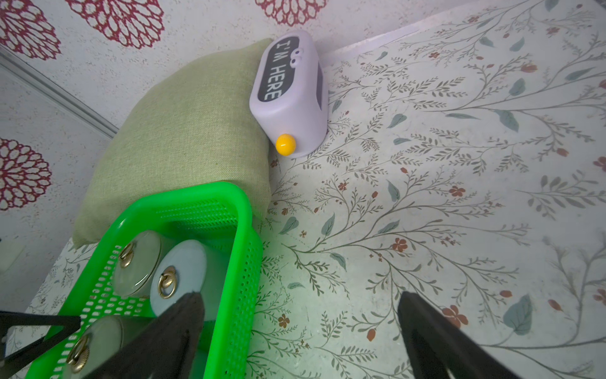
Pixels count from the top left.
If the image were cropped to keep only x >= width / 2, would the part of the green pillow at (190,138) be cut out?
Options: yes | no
yes
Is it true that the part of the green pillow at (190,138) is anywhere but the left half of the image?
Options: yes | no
no
